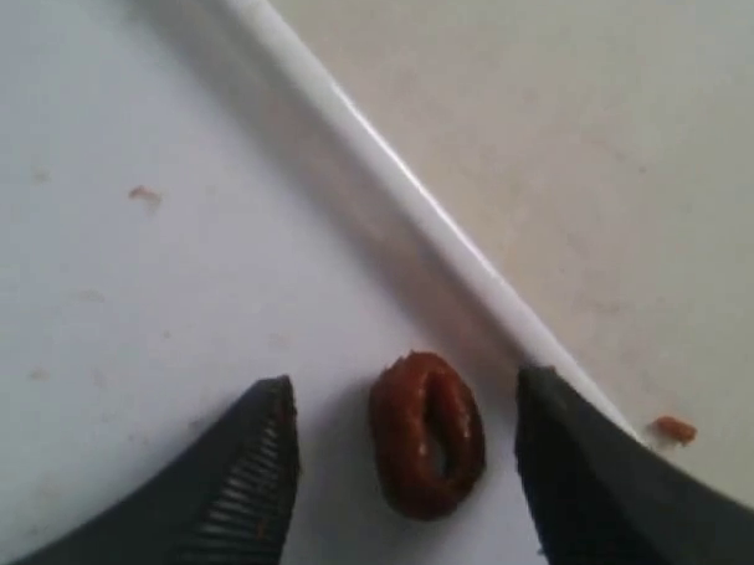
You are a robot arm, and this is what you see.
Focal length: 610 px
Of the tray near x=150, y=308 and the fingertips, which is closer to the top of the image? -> the tray near x=150, y=308
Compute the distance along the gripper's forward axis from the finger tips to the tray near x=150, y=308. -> approx. 11 mm
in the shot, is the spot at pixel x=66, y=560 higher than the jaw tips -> no
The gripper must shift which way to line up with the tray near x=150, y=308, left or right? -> left
